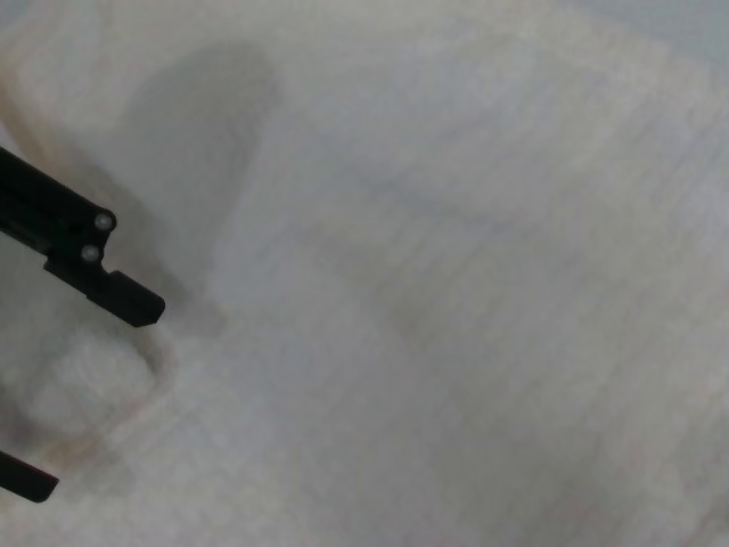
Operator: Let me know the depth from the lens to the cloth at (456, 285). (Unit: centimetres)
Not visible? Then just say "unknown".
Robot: ~22.7cm
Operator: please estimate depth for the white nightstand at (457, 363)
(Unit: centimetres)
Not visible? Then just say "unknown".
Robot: unknown
